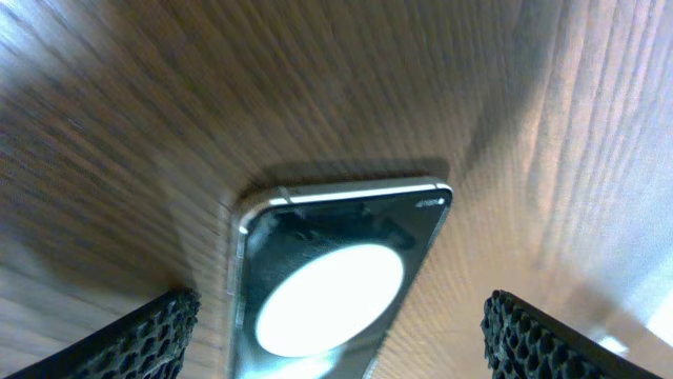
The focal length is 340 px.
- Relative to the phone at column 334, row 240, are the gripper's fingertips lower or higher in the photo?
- lower
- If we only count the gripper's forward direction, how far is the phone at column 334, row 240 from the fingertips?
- 1.3 cm
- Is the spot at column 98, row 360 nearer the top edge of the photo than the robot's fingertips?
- no
